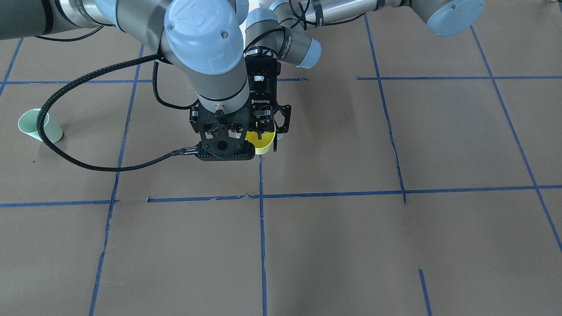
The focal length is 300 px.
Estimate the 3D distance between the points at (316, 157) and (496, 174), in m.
0.529
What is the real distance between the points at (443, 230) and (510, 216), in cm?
20.7
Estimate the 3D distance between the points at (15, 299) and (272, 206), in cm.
63.9
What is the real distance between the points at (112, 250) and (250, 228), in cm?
34.6
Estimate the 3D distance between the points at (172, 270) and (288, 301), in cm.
29.4
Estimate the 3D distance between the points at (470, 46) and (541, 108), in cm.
31.5
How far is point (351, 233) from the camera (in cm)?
80.7
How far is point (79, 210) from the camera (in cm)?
79.7
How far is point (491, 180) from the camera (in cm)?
88.4
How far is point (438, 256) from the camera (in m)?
0.786
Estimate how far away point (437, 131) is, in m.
0.945
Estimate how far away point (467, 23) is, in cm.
74.4
